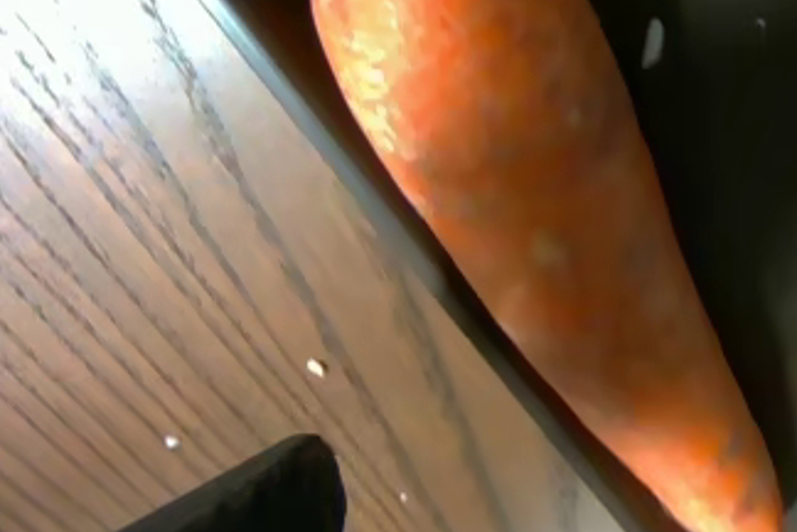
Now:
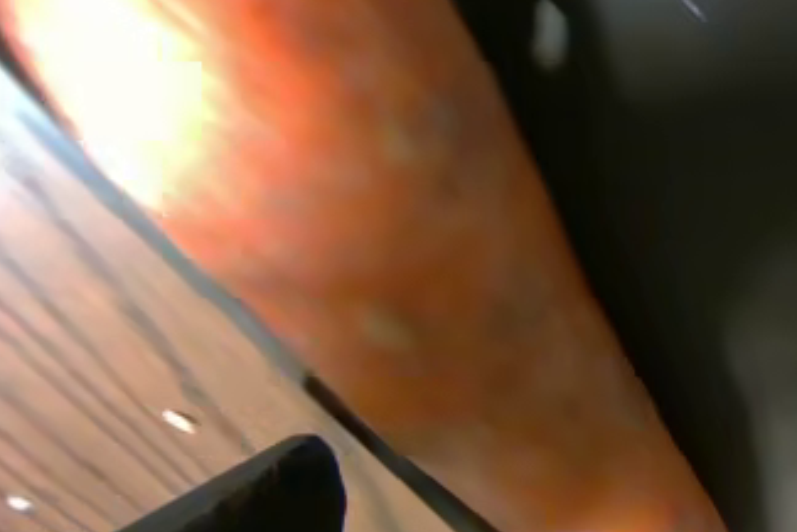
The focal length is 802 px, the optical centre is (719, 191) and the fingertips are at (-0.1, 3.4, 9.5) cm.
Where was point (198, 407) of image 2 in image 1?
[332, 355]
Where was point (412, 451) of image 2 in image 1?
[548, 357]
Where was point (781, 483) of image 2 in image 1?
out of view
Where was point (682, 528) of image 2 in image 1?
[740, 440]
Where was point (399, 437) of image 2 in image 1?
[546, 342]
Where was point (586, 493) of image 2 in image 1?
[672, 398]
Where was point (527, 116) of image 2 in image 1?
[632, 106]
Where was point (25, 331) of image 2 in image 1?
[204, 288]
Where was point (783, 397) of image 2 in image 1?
out of view
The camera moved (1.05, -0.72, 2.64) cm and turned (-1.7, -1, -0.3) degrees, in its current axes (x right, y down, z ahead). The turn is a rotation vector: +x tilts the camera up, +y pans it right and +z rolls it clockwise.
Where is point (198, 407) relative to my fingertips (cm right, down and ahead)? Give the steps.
Same point in image 1: (332, 355)
Lens distortion: small
Corrected for the turn = (332, 355) rotated by (1.7, 1, 0.3) degrees = (350, 327)
Shift in x = 350 - 198 = 152 px
Pixels from centre = 350 - 719 = -369 px
Depth = (focal length * move right - pixels from centre * move ahead) / shift = (802 * 1.05 - (-369) * 2.64) / 152 = (842.1 - (-974.16)) / 152 = 1816.26 / 152 = 11.9 cm
Right of the camera = (x - centre x) * depth / focal length = (198 - 719) * 11.9 / 802 = -7.7 cm
Down from the camera = (y - centre y) * depth / focal length = (407 - 191) * 11.9 / 802 = 3.2 cm
From the fingertips = (right, down, depth) - fingertips = (-7.7, 3.2, 11.9) - (-0.1, 3.4, 9.5) = (-7.6, -0.2, 2.4) cm
Between the fingers? no
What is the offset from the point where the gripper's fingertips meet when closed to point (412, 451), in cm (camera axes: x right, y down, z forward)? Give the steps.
Same point in image 1: (548, 357)
Lens distortion: small
Corrected for the turn = (548, 357) rotated by (1.7, 1, 0.3) degrees = (563, 331)
Shift in x = 563 - 412 = 151 px
Pixels from centre = 563 - 719 = -156 px
Depth = (focal length * move right - pixels from centre * move ahead) / shift = (802 * 1.05 - (-156) * 2.64) / 151 = (842.1 - (-411.84)) / 151 = 1253.94 / 151 = 8.3 cm
Right of the camera = (x - centre x) * depth / focal length = (412 - 719) * 8.3 / 802 = -3.2 cm
Down from the camera = (y - centre y) * depth / focal length = (451 - 191) * 8.3 / 802 = 2.7 cm
From the fingertips = (right, down, depth) - fingertips = (-3.2, 2.7, 8.3) - (-0.1, 3.4, 9.5) = (-3.1, -0.7, -1.2) cm
Between the fingers? maybe
